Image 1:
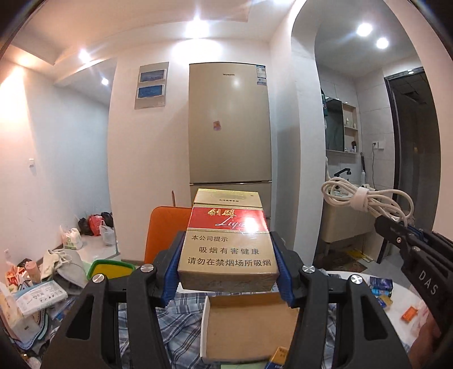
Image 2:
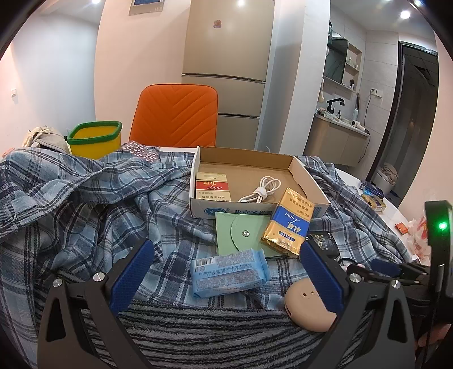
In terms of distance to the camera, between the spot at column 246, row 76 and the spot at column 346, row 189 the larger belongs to the spot at column 246, row 76.
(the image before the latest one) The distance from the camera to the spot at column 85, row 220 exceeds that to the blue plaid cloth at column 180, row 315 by 179.3 centimeters.
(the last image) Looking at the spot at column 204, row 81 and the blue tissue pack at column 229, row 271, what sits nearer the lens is the blue tissue pack at column 229, row 271.
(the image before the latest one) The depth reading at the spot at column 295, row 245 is 127.0 centimeters.
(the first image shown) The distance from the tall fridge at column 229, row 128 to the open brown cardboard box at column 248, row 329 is 99.2 centimeters.
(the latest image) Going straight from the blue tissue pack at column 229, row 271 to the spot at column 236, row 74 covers 105.0 centimeters.
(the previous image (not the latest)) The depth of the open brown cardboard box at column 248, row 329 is 29.7 centimeters.
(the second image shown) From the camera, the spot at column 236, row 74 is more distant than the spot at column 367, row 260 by 67.5 centimeters.
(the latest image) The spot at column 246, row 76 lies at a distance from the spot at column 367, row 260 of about 106.3 centimeters.
